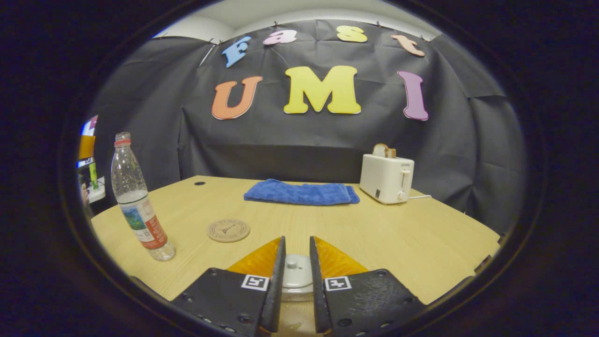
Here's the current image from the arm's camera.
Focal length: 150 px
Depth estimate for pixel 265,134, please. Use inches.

around 29.0 inches

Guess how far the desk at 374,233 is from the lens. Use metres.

around 0.289 metres

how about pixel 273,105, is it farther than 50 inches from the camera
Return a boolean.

false

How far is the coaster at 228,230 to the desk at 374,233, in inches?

around 12.3 inches

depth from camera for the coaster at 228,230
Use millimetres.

around 285 millimetres

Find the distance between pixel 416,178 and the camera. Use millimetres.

around 626 millimetres

